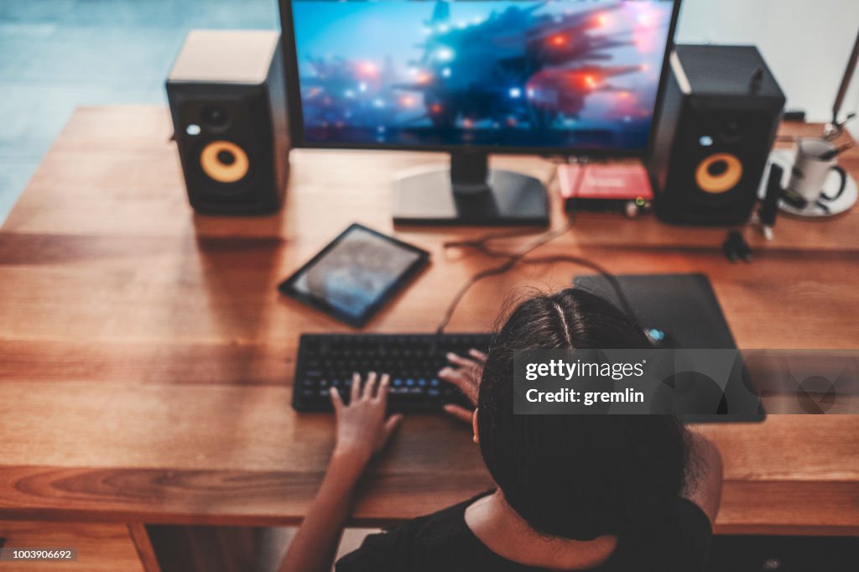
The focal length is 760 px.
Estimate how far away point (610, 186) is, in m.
1.42
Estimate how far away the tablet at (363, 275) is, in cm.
128.3
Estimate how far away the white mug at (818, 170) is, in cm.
137.9
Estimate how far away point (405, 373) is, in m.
1.13
